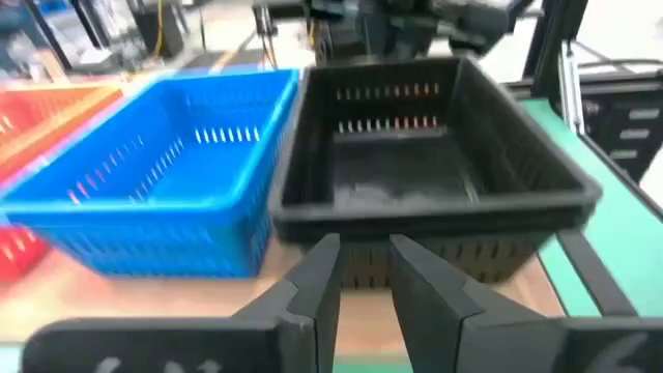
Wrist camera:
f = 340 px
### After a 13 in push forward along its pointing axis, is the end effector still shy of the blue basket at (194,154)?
No

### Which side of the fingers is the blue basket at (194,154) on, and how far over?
Left 12.3 cm

